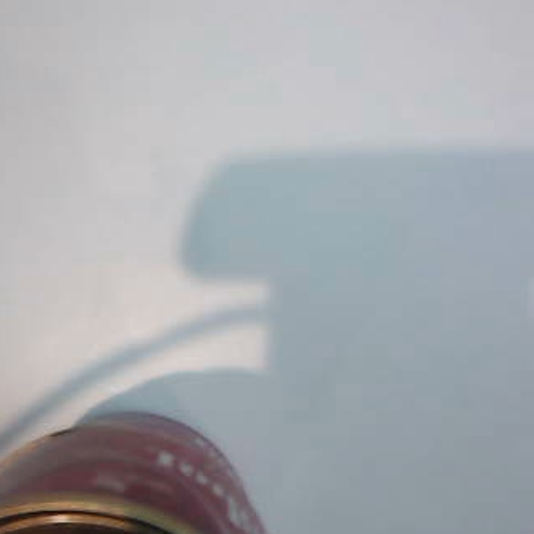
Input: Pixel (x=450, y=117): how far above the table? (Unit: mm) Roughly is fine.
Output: around 0 mm
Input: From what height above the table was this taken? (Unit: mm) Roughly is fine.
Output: around 168 mm
